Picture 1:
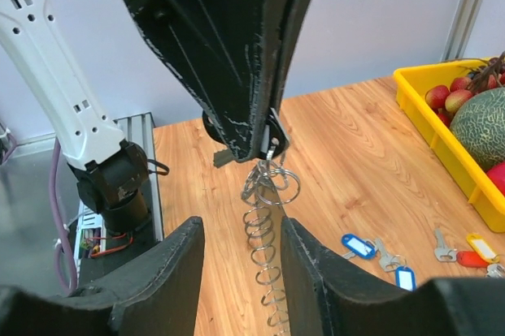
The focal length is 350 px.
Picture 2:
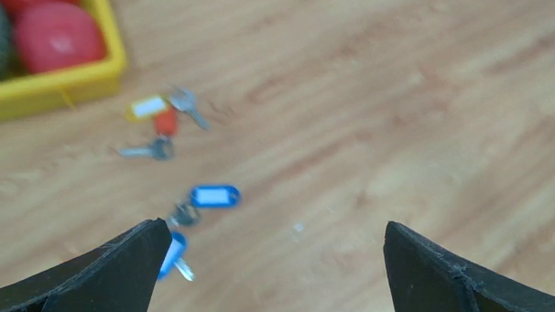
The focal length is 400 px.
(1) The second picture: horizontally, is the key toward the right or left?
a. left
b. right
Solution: a.
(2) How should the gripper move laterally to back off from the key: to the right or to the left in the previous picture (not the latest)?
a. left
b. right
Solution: a.
